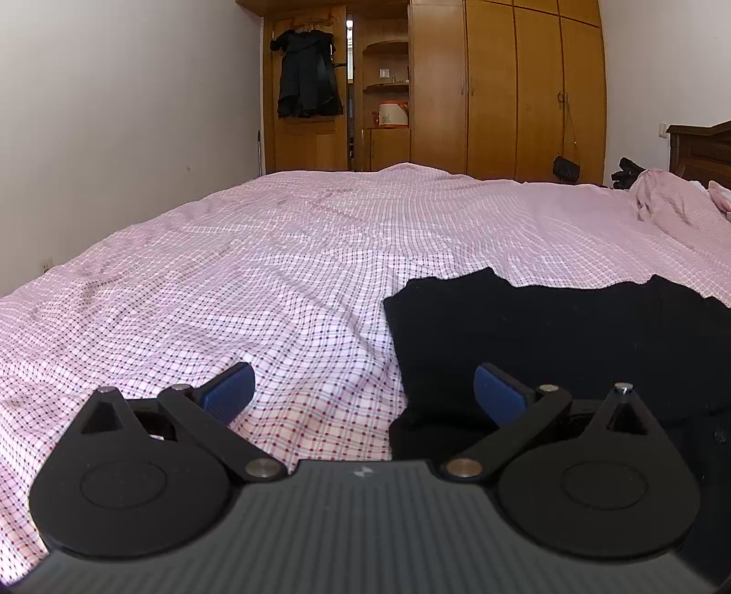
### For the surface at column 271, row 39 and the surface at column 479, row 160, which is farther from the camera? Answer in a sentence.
Ranking the surface at column 271, row 39 and the surface at column 479, row 160 by depth, the farther comes out as the surface at column 271, row 39.

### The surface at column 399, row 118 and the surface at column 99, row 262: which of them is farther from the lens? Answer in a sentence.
Of the surface at column 399, row 118 and the surface at column 99, row 262, the one sitting further away is the surface at column 399, row 118.

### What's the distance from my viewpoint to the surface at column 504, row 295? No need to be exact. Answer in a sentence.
In camera coordinates, the surface at column 504, row 295 has a depth of 35 centimeters.

